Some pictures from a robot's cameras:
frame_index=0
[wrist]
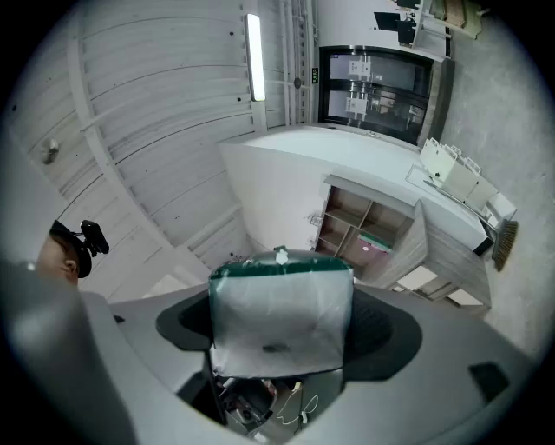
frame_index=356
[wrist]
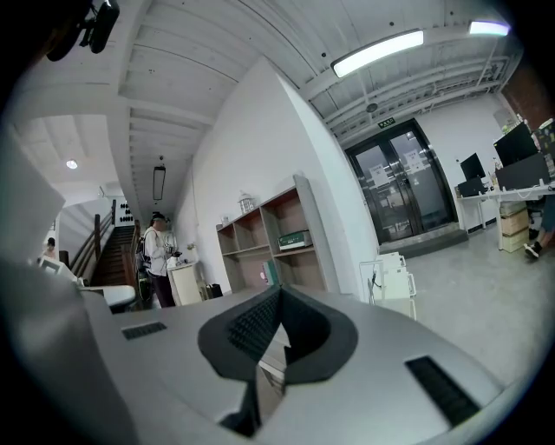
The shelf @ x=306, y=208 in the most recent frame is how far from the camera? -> Approximately 0.53 metres
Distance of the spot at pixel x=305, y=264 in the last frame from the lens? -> Approximately 0.69 metres
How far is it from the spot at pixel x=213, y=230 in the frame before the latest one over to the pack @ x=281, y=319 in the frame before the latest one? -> Approximately 2.39 metres
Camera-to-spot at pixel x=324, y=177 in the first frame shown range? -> Approximately 0.93 metres
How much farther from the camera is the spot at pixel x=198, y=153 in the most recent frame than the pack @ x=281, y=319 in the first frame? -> 1.68 metres
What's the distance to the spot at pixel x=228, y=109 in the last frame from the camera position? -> Approximately 1.14 metres
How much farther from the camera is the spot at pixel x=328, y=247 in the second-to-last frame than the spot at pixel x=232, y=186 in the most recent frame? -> 0.27 metres
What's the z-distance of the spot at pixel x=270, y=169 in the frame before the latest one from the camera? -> Approximately 1.23 metres
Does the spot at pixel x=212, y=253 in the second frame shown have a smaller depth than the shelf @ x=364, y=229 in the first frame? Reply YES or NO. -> NO
